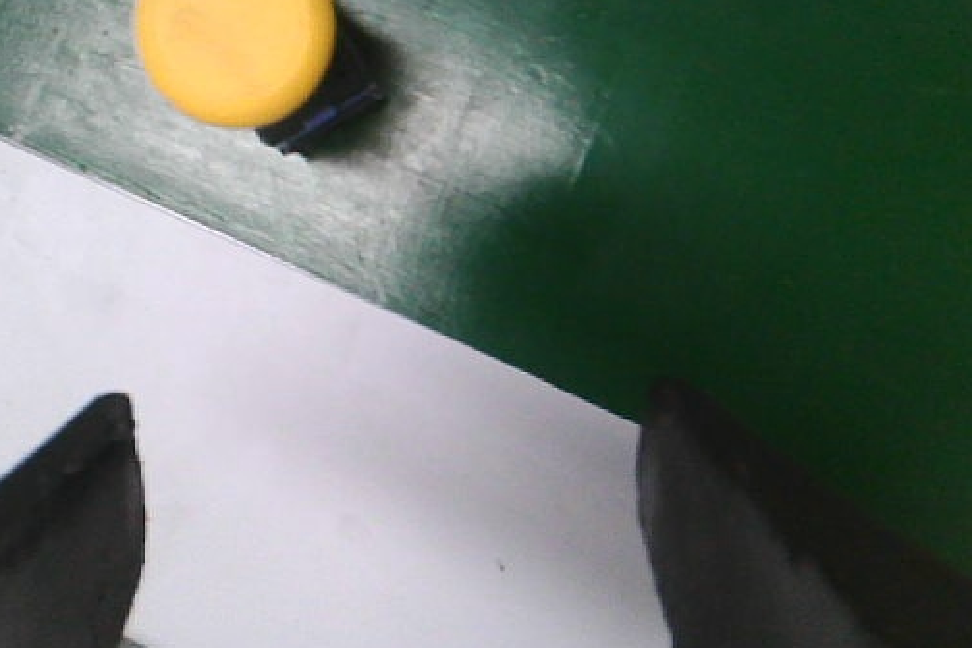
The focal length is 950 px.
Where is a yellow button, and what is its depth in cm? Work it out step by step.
Position in the image: (234, 12)
Edges: (135, 24), (334, 24)
Apparent size = 334 − 135 = 199 px
Physical size ≈ 3.7 cm
Depth = focal length × physical size ÷ apparent size = 950 × 3.7 ÷ 199 = 17.7 cm
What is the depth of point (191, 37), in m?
0.174
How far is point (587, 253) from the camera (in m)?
0.242
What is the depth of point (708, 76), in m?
0.238
